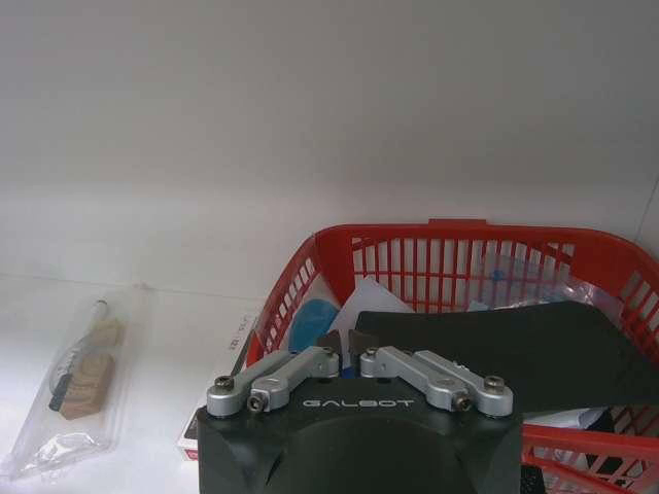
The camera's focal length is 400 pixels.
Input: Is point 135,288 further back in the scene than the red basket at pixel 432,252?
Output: yes
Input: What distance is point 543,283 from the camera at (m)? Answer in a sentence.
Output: Looking through the camera, point 543,283 is about 0.323 m away.
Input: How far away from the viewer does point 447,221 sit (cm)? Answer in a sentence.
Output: Along the camera's viewing axis, point 447,221 is 32.8 cm out.
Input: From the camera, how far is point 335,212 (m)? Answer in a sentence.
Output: Measured from the camera, point 335,212 is 0.353 m away.
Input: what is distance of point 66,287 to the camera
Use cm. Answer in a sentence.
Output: The depth of point 66,287 is 53.4 cm.
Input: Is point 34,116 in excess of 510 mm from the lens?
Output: no
